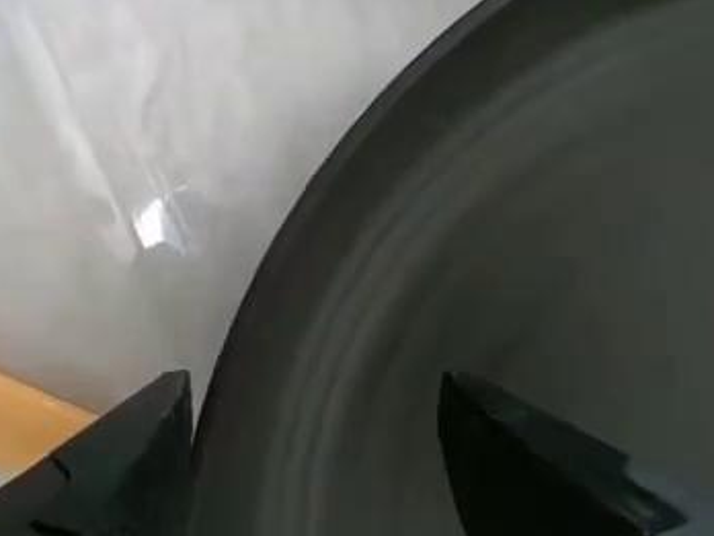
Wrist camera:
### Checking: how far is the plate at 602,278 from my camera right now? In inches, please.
Close to 5.8 inches.

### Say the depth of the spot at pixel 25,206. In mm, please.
Roughly 133 millimeters.

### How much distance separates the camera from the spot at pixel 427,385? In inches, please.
5.5 inches from the camera.

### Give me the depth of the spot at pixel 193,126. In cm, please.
Approximately 13.8 centimeters.

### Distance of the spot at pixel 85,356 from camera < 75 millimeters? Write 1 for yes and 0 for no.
0

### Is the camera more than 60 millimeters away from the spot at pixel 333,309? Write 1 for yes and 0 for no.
1

